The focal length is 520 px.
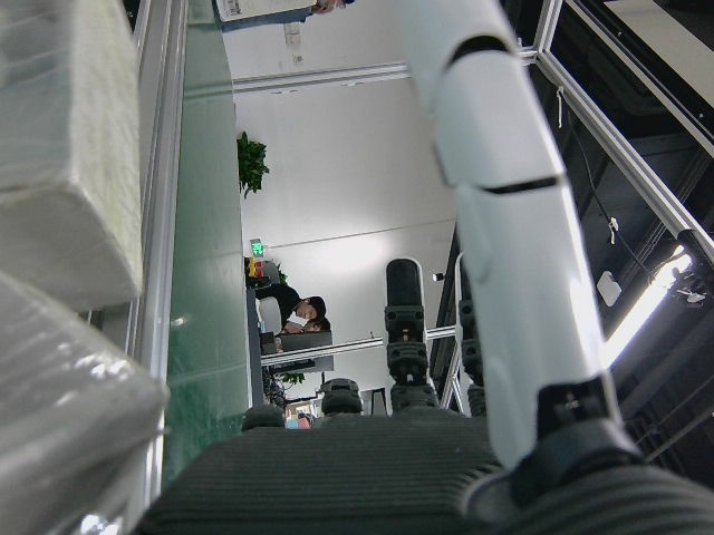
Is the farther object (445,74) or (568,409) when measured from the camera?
(445,74)

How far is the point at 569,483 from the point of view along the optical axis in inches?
2.83

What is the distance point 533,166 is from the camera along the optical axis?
88 millimetres

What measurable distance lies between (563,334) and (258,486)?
0.06 m

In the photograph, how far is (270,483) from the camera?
0.09 m

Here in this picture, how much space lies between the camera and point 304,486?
86 millimetres

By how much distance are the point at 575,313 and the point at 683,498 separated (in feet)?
0.10

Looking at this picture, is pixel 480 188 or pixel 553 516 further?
pixel 480 188

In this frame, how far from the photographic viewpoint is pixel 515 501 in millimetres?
79

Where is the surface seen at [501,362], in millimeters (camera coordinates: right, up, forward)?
(24, -15, 87)

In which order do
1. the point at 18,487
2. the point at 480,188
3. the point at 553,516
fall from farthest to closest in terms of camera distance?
1. the point at 18,487
2. the point at 480,188
3. the point at 553,516

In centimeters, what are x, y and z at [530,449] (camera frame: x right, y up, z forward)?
(2.7, -2.8, 8.1)

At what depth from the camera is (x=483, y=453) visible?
0.303ft

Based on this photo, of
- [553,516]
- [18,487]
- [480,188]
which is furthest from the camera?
[18,487]

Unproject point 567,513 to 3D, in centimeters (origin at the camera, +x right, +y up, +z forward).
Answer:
(2.8, -3.3, 7.0)

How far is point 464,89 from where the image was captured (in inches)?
3.80

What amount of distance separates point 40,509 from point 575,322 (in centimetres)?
21.2

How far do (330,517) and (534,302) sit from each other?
0.156 feet

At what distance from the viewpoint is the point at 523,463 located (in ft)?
0.27

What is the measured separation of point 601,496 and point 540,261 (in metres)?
0.04

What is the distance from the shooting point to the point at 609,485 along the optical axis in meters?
0.07

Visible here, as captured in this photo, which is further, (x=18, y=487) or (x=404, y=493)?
(x=18, y=487)

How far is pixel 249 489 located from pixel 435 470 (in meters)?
0.03
